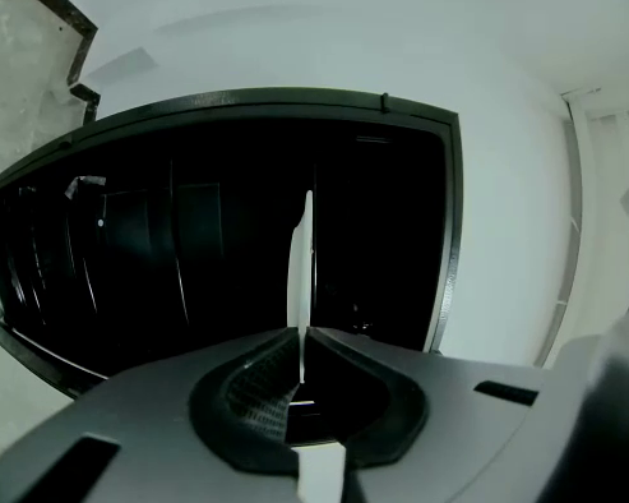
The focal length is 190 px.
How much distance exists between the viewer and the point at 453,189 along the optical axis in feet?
0.655

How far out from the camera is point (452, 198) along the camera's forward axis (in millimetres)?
202

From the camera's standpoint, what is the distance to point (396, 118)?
17.3 cm

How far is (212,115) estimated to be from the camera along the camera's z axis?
0.470 ft

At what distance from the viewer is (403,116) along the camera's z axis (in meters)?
0.174

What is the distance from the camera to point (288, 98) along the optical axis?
151mm

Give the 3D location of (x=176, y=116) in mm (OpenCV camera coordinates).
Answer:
(-134, -131, 135)

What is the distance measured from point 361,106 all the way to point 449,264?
0.208 m

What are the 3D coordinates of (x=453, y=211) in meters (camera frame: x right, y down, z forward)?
(0.169, -0.046, 0.204)

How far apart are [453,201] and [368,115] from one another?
142mm

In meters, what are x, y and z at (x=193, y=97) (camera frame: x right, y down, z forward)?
(-0.115, -0.147, 0.131)

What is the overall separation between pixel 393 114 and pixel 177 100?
0.223 metres

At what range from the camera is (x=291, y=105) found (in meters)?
0.154

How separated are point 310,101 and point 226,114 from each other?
3.25 inches

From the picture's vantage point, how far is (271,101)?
0.149 metres

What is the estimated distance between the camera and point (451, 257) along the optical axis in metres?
0.212
